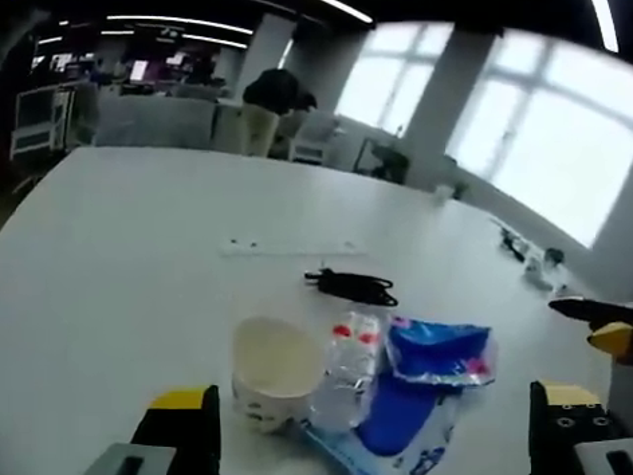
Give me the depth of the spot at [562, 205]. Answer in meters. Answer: 1.656m from the camera.
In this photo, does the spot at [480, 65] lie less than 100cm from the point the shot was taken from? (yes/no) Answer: no
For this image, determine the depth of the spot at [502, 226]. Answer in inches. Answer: Approximately 58.2in.
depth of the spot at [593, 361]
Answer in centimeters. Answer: The camera is 40.3cm from the spot at [593, 361].
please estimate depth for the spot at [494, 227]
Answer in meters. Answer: Somewhere near 1.297m.
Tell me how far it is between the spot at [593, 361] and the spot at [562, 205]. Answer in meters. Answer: Roughly 1.884m in a straight line.
